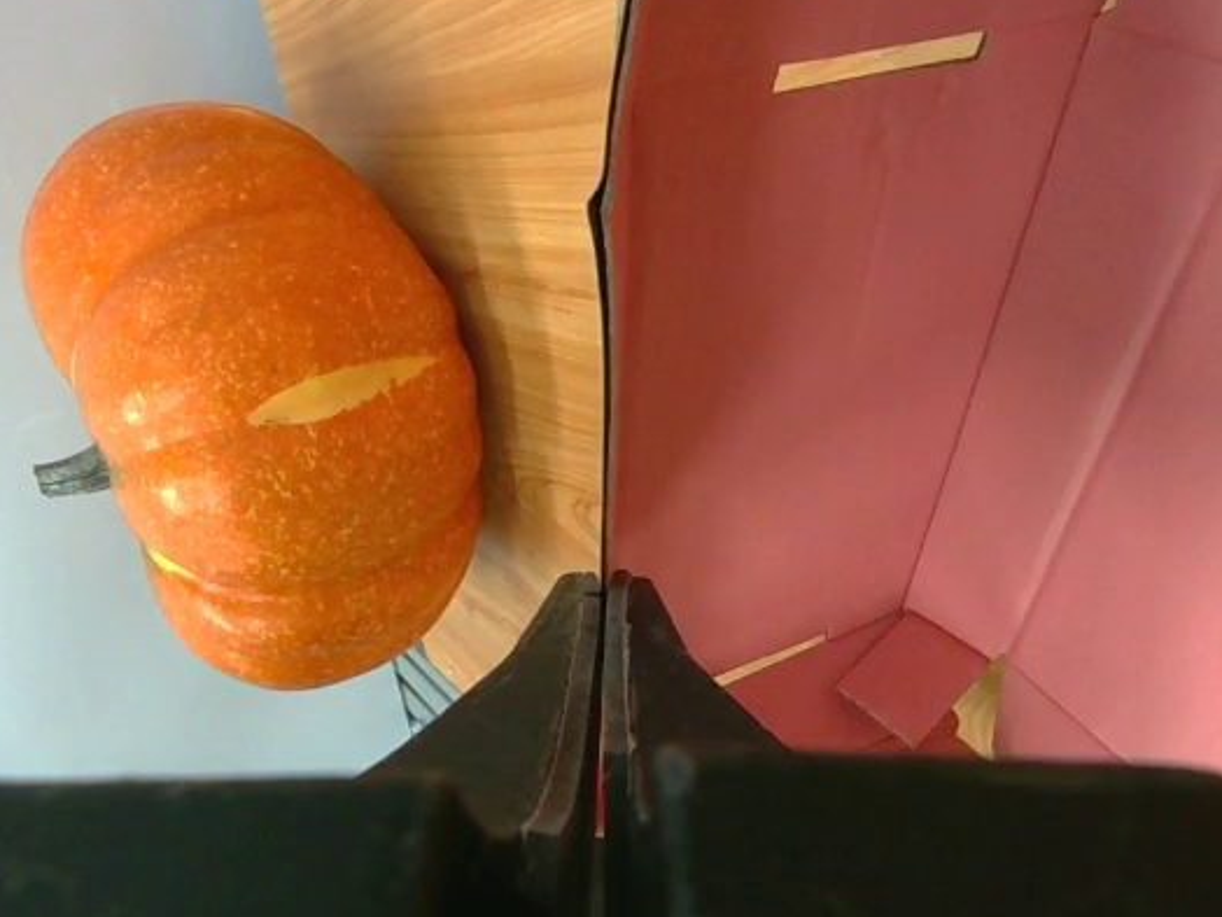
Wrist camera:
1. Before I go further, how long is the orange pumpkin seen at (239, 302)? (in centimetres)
I'd say 20.6 centimetres.
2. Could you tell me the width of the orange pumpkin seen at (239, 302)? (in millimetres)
Around 126 millimetres, I'd say.
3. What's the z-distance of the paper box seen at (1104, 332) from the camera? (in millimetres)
Roughly 165 millimetres.
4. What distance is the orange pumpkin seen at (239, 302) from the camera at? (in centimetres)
I'd say 30.2 centimetres.
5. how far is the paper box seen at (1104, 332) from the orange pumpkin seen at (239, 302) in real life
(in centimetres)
About 23.9 centimetres.
